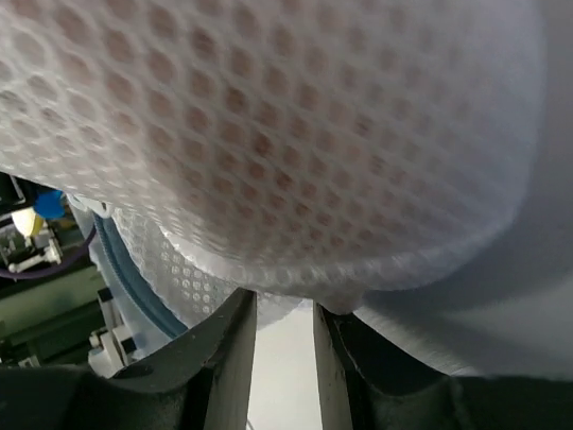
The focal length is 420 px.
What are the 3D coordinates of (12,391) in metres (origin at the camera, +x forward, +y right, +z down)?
(0.033, -0.022, 0.014)

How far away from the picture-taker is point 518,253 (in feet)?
0.273

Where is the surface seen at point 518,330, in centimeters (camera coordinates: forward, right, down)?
(8.9, 5.1, 2.6)

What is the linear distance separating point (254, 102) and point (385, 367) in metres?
0.052

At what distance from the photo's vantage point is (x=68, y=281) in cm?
480.1

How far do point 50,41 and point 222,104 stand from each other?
25 mm

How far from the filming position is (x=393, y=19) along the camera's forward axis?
60 millimetres

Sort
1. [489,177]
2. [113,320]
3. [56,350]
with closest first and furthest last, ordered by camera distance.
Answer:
1. [489,177]
2. [113,320]
3. [56,350]

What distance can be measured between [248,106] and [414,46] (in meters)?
0.027

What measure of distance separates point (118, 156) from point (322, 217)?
0.134 feet

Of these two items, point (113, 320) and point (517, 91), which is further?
point (113, 320)

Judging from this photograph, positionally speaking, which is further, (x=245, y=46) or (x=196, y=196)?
(x=196, y=196)

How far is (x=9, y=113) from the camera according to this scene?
0.226 ft

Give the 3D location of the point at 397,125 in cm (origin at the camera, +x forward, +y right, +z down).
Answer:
(7.2, 1.9, -1.5)

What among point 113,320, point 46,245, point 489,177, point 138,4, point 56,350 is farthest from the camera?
point 56,350

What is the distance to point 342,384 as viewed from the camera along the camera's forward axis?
0.228 feet

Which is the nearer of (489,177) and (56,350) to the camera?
(489,177)

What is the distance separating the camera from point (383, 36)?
0.061m

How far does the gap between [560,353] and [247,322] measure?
2.99 inches

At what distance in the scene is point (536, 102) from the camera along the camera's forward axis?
2.80 inches

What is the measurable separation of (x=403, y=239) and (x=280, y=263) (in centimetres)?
3.1

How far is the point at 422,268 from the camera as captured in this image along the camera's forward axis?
98 mm

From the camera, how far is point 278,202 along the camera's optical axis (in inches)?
3.31
